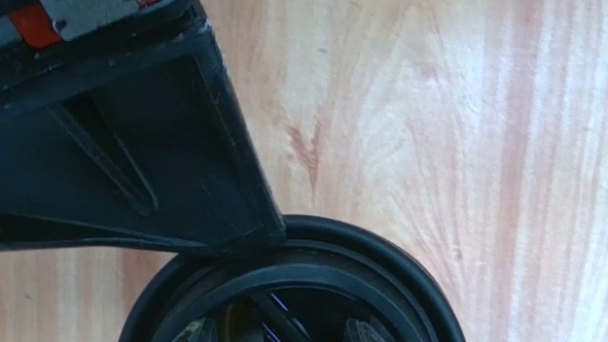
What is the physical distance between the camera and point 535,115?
0.826 ft

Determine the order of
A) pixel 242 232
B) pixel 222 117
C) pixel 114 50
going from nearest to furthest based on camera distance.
pixel 114 50 → pixel 222 117 → pixel 242 232

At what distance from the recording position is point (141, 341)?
0.156 metres

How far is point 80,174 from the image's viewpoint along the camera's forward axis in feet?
0.390

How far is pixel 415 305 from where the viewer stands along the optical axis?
6.29 inches

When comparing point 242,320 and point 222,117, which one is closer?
point 222,117

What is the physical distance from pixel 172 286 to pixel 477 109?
0.144m

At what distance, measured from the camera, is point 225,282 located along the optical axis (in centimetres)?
14.8

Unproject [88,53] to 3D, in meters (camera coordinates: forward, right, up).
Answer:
(0.085, -0.027, 0.015)

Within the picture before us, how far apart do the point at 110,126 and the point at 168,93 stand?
11 millimetres

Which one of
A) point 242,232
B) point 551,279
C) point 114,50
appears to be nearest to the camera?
point 114,50

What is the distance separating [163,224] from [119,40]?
0.185 feet

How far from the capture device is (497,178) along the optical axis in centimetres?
25.1

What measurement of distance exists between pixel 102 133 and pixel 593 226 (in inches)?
7.81

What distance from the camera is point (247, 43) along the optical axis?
0.849 feet

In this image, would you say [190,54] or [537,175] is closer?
[190,54]

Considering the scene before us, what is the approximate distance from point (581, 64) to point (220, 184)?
0.563 feet

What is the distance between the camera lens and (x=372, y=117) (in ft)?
0.836

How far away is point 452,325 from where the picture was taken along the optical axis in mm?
160

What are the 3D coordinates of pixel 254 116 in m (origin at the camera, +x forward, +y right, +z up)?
(0.257, -0.019, 0.020)

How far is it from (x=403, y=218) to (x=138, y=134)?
0.153 metres

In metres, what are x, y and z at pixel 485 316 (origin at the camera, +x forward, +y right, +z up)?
(0.249, 0.068, -0.055)

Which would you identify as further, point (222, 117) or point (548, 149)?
point (548, 149)
